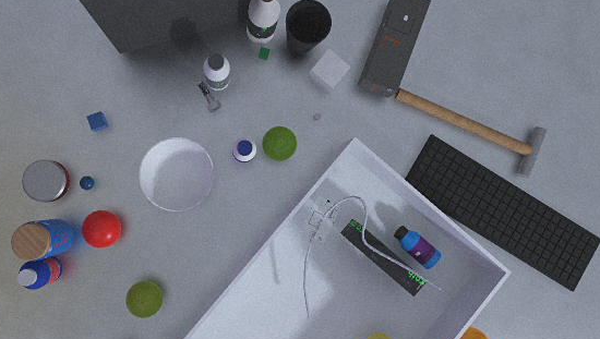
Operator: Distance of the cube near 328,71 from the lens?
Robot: 1147 millimetres
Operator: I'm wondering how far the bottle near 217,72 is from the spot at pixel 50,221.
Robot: 423 millimetres
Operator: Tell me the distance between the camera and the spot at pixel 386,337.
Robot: 1148 millimetres
